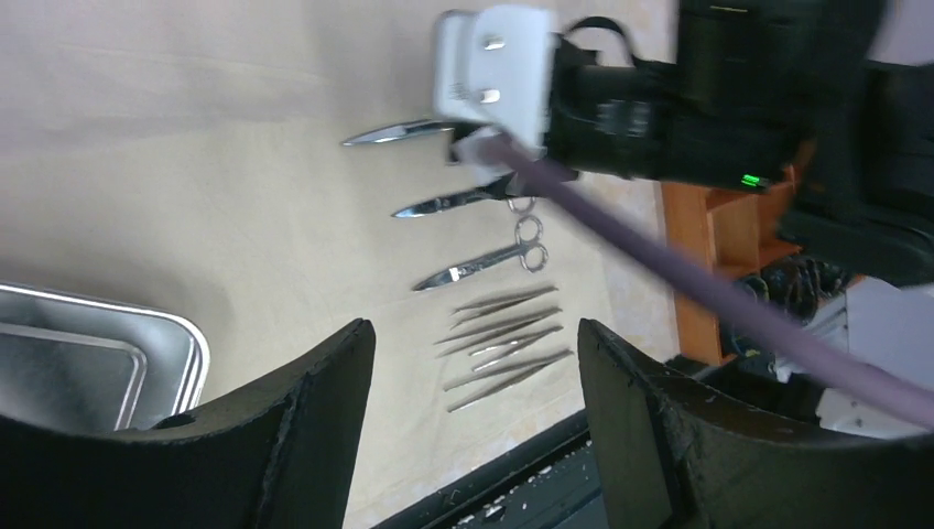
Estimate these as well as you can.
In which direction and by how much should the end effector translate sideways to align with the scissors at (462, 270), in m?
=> left: 0.011 m
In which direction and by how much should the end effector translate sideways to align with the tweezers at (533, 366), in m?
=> right: 0.055 m
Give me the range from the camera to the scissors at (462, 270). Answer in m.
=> 0.406 m
